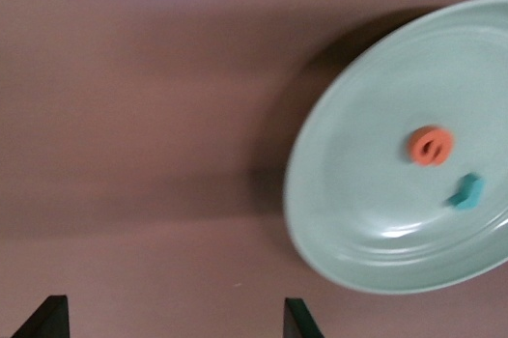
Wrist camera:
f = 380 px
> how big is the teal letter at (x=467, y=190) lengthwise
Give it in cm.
2.6 cm
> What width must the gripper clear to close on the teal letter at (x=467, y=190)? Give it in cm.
1.7 cm
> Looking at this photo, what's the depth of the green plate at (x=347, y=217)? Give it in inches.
10.3 in
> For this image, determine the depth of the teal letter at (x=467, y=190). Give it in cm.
25.3 cm
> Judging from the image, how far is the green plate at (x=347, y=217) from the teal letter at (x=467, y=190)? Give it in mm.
83 mm
